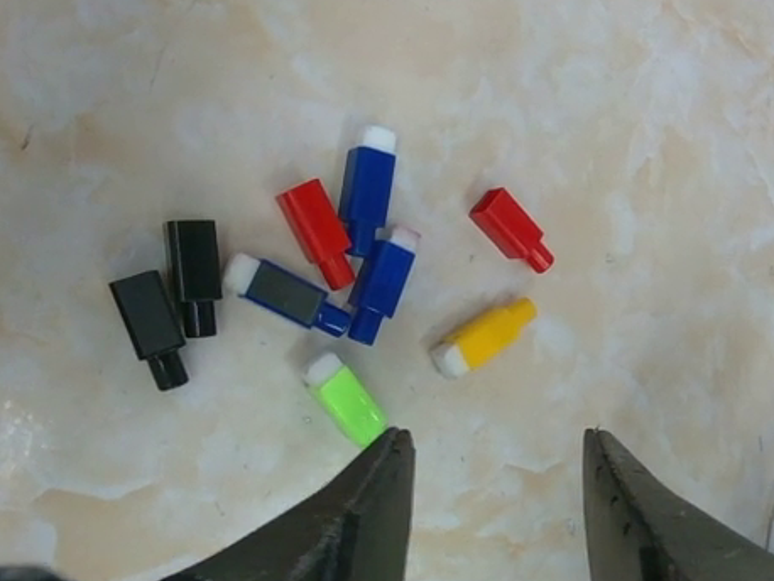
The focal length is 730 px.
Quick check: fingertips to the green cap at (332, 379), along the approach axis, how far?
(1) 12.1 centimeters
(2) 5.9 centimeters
(2) 5.9 centimeters

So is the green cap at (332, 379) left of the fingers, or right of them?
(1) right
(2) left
(2) left

